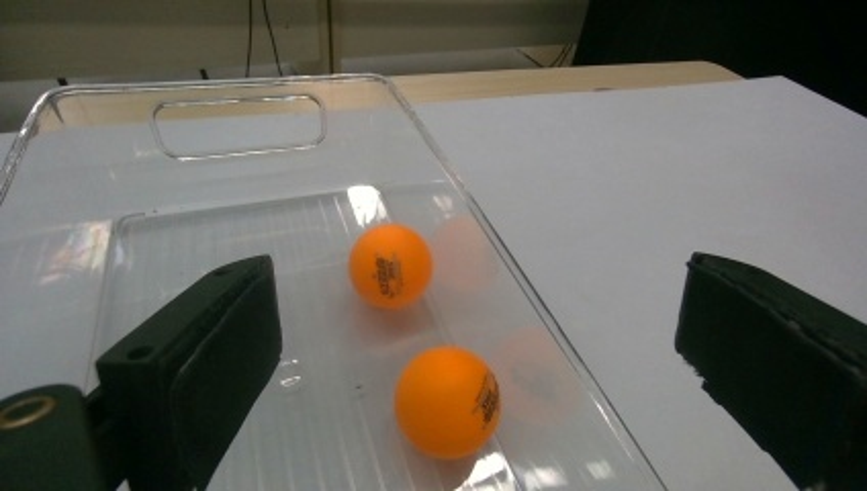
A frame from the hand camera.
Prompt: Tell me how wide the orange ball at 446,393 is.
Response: 4 centimetres, roughly.

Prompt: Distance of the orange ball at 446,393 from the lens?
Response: Looks like 15 centimetres.

